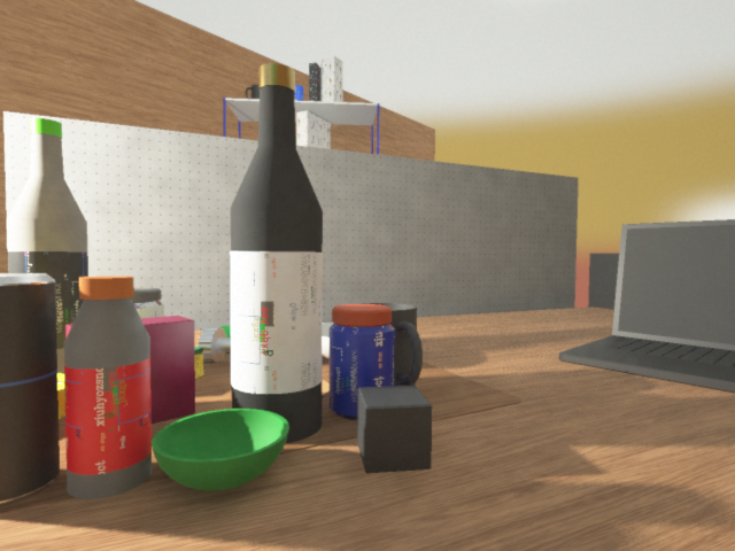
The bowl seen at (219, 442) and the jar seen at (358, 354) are 12.9 centimeters apart.
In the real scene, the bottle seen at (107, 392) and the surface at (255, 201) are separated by 16.1 centimeters, point to point.
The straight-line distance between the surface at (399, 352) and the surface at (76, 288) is 38.1 centimeters.
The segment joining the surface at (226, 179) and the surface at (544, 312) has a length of 87.1 centimeters.
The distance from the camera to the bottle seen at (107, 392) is 25.9 centimeters.
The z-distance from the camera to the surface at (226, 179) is 93.4 centimeters.
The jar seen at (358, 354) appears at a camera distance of 37.8 centimeters.
